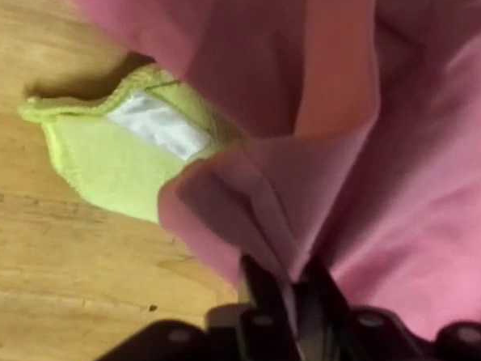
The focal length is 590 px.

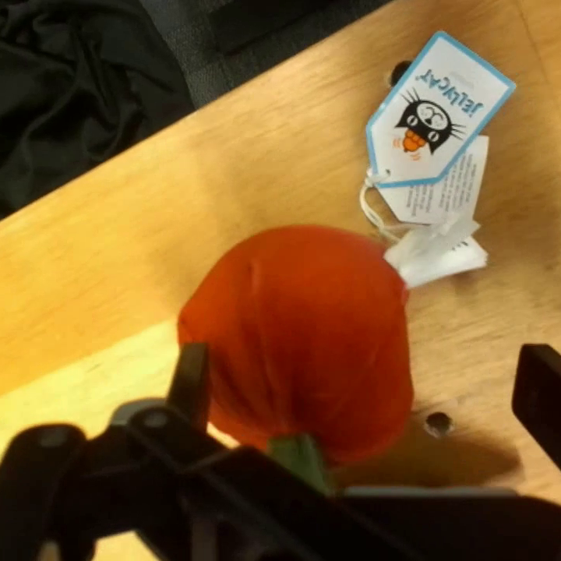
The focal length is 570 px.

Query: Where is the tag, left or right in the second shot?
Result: right
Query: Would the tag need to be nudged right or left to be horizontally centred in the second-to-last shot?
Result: right
